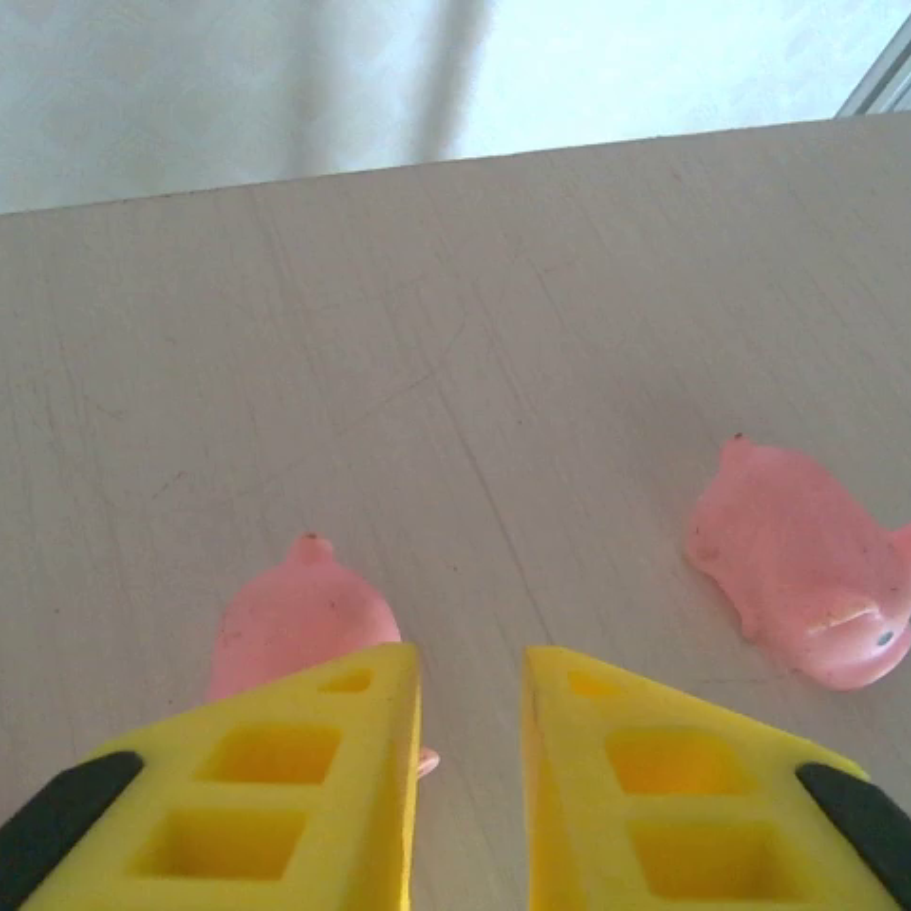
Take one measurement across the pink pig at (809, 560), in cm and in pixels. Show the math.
Actual size ≈ 3.3 cm
Edges: (767, 648), (844, 490)
Size in the image = √((844 − 767)² + (648 − 490)²) = 176 px
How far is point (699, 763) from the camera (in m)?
0.069
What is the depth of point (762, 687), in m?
0.141
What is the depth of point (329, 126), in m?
0.440
